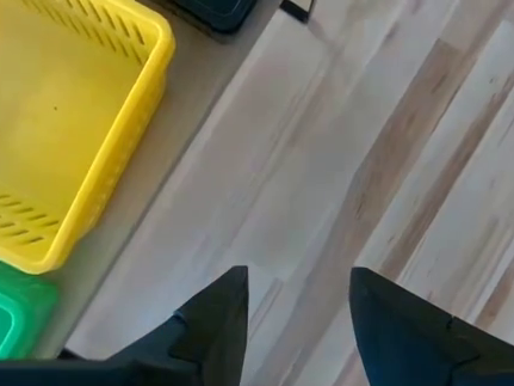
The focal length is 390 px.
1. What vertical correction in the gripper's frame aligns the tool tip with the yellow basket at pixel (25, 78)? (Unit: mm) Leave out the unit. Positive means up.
56
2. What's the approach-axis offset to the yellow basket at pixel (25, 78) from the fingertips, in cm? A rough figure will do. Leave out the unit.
13
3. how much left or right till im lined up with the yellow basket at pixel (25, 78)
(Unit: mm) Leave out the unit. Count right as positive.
-150
